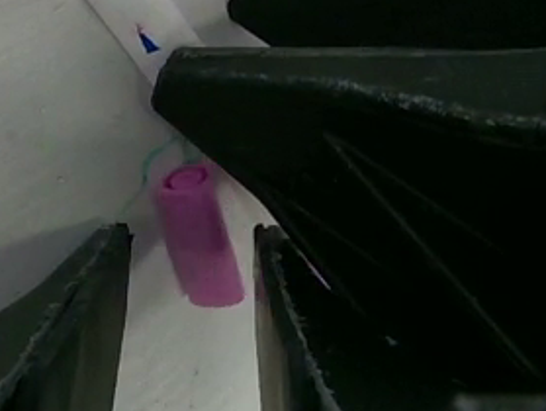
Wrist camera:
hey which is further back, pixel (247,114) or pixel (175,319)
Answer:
pixel (175,319)
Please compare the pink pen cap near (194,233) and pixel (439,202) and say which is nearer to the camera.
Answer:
pixel (439,202)
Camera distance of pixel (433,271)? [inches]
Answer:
4.6 inches
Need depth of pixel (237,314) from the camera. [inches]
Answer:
7.3 inches
